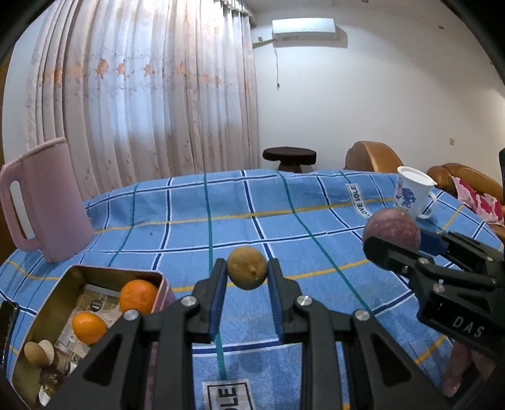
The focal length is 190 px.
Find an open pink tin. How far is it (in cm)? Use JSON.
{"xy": [95, 273], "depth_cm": 16.9}
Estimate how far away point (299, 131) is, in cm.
229.2
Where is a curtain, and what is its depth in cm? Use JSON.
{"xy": [142, 95], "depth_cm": 88.0}
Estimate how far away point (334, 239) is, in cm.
27.9
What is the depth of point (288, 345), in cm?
14.0
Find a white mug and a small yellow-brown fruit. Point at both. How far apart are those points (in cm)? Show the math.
White mug: at (412, 196), depth ≈ 29.1 cm
Small yellow-brown fruit: at (247, 268), depth ≈ 10.9 cm
Difference across the image ≈ 35.2 cm
Depth difference = 29.1 − 10.9 = 18.2 cm
Total distance = √(difference across the image² + depth difference²) = √(35.2² + 18.2²) = 39.6 cm
